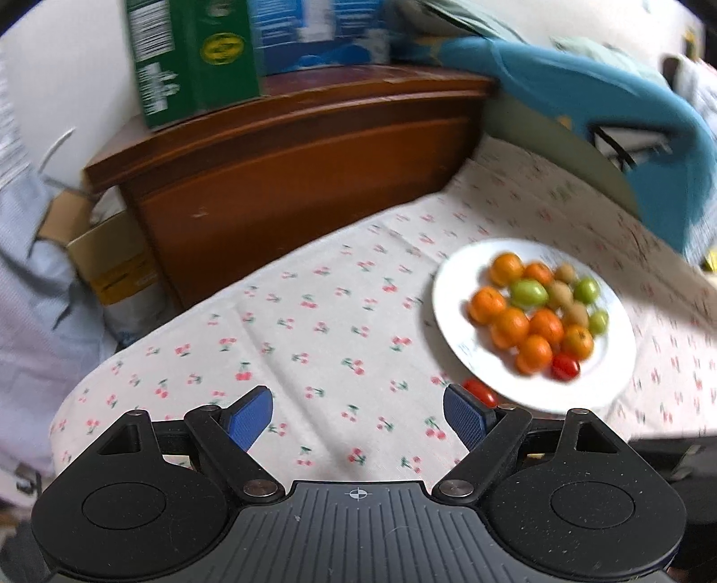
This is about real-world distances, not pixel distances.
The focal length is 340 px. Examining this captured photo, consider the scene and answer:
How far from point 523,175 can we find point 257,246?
1.107ft

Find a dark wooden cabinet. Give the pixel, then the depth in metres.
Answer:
(304,170), 0.335 metres

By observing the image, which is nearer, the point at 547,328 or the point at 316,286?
the point at 547,328

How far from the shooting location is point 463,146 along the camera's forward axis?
1.345 feet

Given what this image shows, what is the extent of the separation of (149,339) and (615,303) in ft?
1.521

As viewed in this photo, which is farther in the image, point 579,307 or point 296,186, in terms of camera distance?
point 296,186

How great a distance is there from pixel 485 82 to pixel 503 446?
43.7 cm

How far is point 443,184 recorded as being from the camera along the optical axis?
1.443ft

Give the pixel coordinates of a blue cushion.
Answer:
[628,134]

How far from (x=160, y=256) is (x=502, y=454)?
36.0 cm

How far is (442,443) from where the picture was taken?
21.0 centimetres

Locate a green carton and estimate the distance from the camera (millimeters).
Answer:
(196, 58), 199 millimeters

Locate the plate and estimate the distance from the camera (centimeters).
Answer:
[614,381], 21.2 centimeters

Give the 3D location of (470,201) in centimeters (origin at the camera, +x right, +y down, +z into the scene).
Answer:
(14.8, -14.4, 41.1)

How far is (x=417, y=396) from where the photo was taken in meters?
0.236

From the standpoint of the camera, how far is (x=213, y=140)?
9.94 inches

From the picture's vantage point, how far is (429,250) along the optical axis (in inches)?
13.71

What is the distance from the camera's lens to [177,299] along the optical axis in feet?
1.184

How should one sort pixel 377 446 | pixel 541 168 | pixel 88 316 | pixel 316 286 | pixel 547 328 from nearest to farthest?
1. pixel 377 446
2. pixel 547 328
3. pixel 316 286
4. pixel 541 168
5. pixel 88 316

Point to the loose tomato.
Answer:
[479,386]

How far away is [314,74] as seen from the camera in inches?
14.70

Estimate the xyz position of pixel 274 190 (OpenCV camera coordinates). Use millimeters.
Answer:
(-90, -127, 333)
